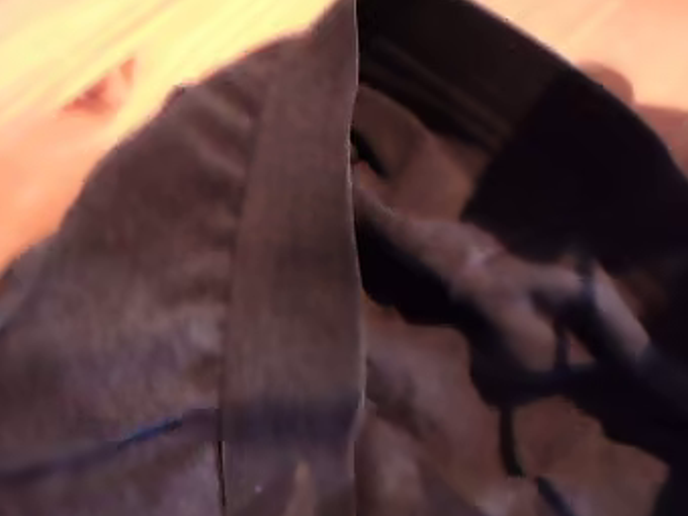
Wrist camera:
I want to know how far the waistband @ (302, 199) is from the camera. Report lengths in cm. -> Around 24.2 cm
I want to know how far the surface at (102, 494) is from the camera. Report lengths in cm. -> Around 22.7 cm
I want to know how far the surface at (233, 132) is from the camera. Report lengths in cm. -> Around 25.7 cm
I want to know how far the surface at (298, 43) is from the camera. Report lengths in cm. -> Around 26.5 cm
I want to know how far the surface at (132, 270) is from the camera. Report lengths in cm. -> Around 24.3 cm
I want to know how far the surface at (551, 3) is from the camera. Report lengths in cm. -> Around 32.3 cm
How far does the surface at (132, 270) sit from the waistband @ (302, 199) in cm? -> Around 4.9 cm
